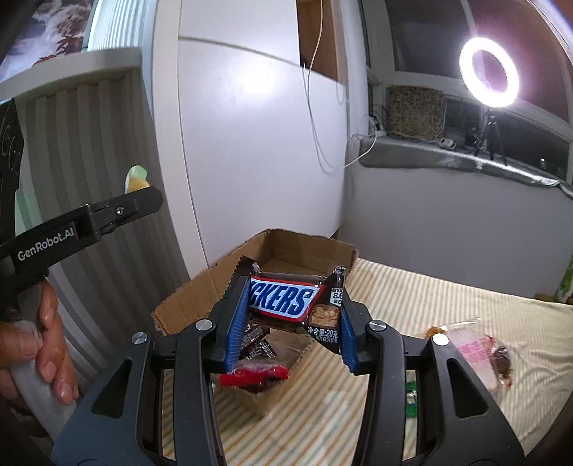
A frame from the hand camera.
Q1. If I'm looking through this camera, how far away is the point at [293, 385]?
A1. About 0.190 m

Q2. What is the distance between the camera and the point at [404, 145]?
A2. About 0.617 m

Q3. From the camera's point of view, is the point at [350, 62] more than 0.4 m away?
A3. Yes

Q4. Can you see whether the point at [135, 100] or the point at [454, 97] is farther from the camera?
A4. The point at [454, 97]

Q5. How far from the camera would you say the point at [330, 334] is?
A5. About 0.083 m

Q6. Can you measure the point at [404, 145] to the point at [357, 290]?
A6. About 0.544 m

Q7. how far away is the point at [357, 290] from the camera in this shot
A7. About 0.321 m

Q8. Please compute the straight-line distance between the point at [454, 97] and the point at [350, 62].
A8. About 0.838 m

